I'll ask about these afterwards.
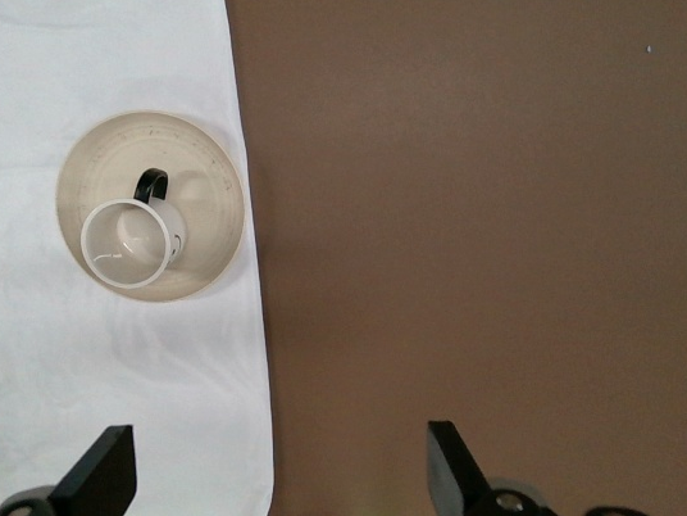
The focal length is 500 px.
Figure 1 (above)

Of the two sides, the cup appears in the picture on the left.
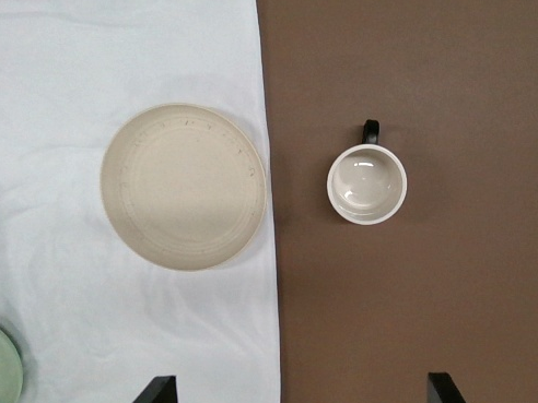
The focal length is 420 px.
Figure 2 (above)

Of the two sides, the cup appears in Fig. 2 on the right.
